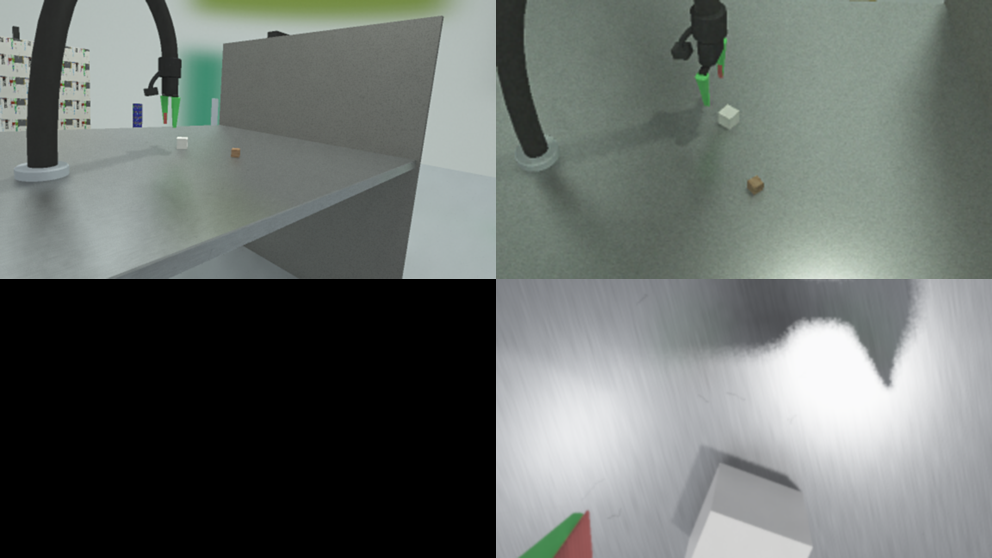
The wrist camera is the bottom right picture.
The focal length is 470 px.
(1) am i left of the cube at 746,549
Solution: No
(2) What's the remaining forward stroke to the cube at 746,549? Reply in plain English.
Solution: Measured along the approach axis, the fingertips are short of the cube at 746,549 by 3.9 centimeters.
